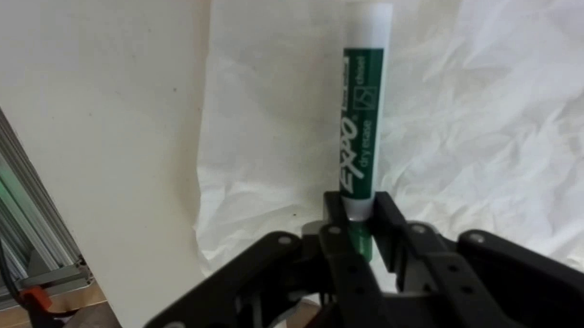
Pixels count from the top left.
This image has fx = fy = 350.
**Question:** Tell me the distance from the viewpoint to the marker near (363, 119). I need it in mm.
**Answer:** 140

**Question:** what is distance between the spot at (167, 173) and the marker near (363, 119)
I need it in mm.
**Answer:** 114

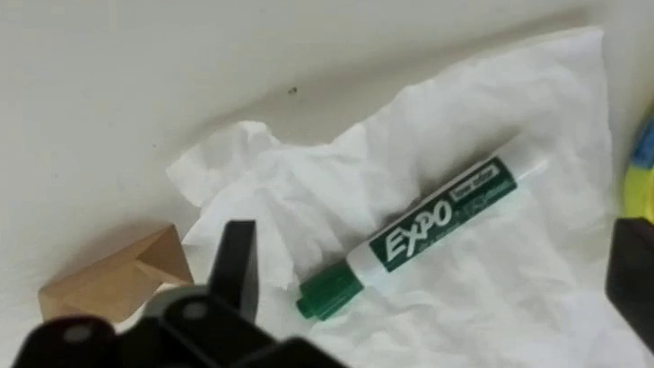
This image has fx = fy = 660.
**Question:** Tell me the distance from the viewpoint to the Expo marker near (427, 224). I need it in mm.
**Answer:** 278

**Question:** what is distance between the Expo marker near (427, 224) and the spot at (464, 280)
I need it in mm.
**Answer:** 40

